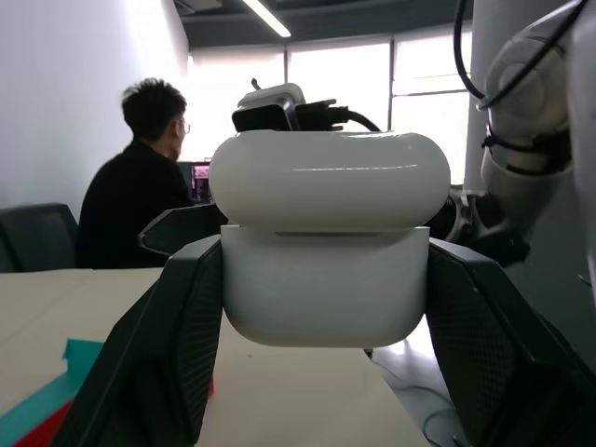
Prompt: How long would a straight line from the case at 326,250 to the spot at pixel 445,197 be (meters)? Roughly is fine.
Response: 0.03 m

Prompt: I want to know how far the spot at pixel 280,274 is from the camera. I need it in meters. Roughly is fine.
Response: 0.09 m

Prompt: Estimate depth: the case at 326,250. I need it in meters. Roughly is fine.
Response: 0.09 m

Prompt: between the spot at pixel 497,291 and the spot at pixel 435,247 which is further from camera
Response: The spot at pixel 435,247

Prompt: From the viewpoint of this shot, is the spot at pixel 349,332 under 0.05 m away?
Response: Nope

Prompt: How far is the spot at pixel 349,332 to the spot at pixel 471,299 (meters)? Roughly is fine.
Response: 0.03 m

